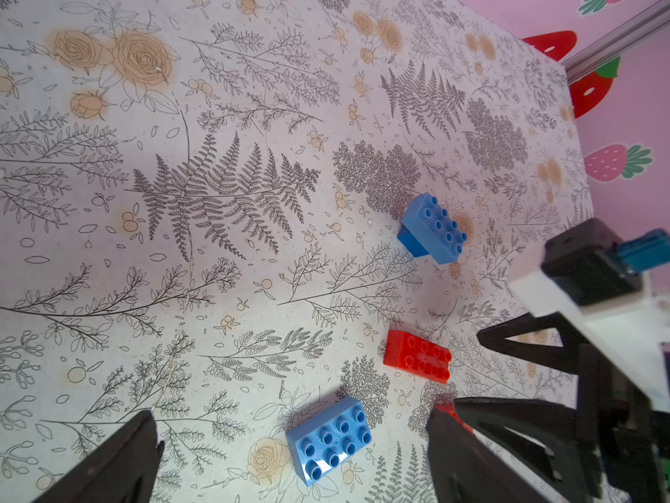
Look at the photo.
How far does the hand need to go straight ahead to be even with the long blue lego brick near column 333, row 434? 7.4 centimetres.
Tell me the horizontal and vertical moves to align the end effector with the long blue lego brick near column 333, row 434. 2.9 centimetres to the right, 11.9 centimetres down.
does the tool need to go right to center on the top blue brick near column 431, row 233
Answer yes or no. Yes.
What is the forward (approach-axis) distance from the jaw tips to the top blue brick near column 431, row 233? 18.6 centimetres.
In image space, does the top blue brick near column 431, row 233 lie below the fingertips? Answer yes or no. No.
